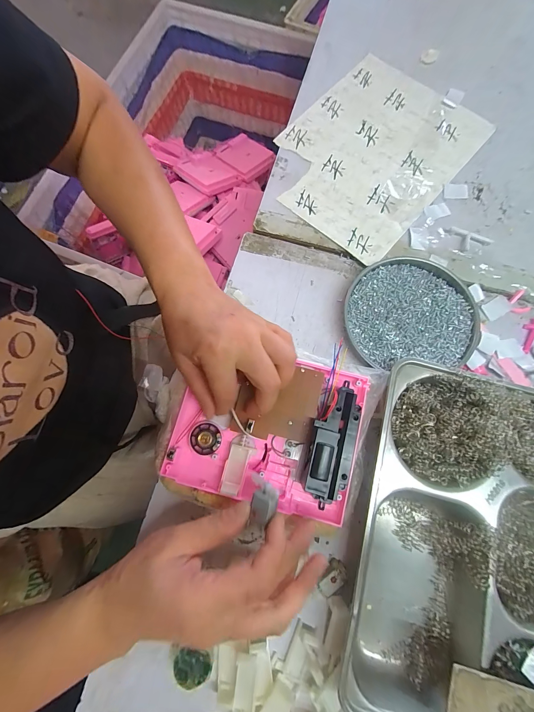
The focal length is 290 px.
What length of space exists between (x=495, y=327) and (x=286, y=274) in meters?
0.241

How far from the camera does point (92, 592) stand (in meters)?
0.200

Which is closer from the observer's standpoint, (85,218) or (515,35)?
(515,35)

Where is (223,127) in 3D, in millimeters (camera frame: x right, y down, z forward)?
(-163, -862, 1088)

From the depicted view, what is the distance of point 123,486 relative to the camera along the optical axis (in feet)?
1.196

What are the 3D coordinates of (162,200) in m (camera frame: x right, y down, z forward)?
(-0.100, -0.150, 0.278)

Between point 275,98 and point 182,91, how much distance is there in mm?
336

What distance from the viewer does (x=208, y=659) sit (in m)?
0.245

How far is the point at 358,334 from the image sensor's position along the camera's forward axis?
0.312 meters

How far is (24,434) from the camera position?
0.700 feet

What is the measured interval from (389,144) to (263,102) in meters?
0.820

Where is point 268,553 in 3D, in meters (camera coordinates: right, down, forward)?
(0.001, 0.127, 0.185)

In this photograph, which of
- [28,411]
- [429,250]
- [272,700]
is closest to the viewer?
[28,411]

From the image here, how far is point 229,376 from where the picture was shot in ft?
0.759

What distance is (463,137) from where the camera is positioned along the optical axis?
1.232 feet

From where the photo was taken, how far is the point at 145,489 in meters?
0.372

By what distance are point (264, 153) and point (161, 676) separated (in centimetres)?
108.2

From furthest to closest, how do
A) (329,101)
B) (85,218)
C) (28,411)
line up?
(85,218) > (329,101) > (28,411)

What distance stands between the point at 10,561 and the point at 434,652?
2.282 ft

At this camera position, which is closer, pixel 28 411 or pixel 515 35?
pixel 28 411

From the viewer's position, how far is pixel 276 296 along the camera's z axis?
335 mm

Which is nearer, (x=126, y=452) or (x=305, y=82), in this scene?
(x=126, y=452)

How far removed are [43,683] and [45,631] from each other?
3.5 cm
